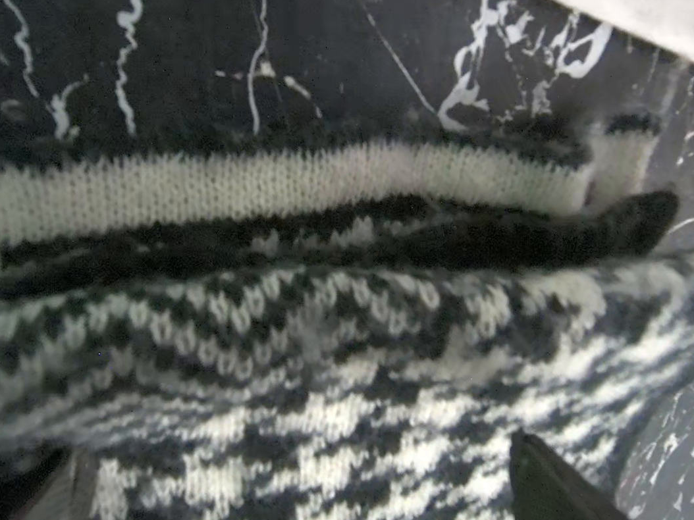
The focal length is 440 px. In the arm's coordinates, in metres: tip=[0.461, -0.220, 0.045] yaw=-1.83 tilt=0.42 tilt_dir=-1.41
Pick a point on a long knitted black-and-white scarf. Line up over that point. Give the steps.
Long knitted black-and-white scarf: pixel (291, 322)
Where the gripper would land: (296, 435)
Error right in the picture ≈ -0.003 m
Error up in the picture ≈ 0.032 m
Picture right, in the arm's axes = (cos(yaw), sin(yaw)) = (cos(-1.83), sin(-1.83)) = (-0.256, -0.967)
Picture up, in the arm's axes = (-sin(yaw), cos(yaw)) = (0.967, -0.256)
Move = error right × picture right + error up × picture up = -0.003 × (-0.256, -0.967) + 0.032 × (0.967, -0.256) = (0.032, -0.005) m
Goal = tip + move = (0.461, -0.220) + (0.032, -0.005) = (0.493, -0.225) m
Length of the move = √(0.032² + (-0.005)²) = 0.032 m
Lined up to begin with (within 0.02 m)? 0.032 ≥ 0.02, so no
